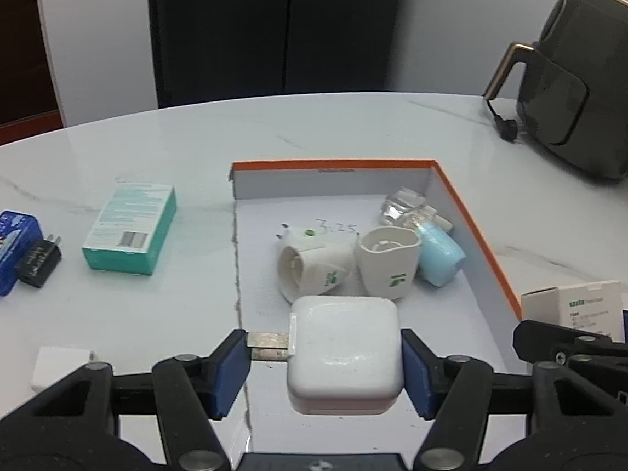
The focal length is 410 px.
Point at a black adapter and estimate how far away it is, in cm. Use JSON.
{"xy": [43, 258], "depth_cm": 33.3}
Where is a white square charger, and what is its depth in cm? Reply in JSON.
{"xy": [344, 368], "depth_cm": 12.9}
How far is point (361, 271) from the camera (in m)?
0.348
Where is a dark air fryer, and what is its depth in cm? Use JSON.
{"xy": [599, 90], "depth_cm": 47.7}
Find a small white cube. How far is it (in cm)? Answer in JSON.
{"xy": [62, 362], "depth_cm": 26.1}
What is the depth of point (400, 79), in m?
1.498
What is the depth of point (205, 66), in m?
1.243
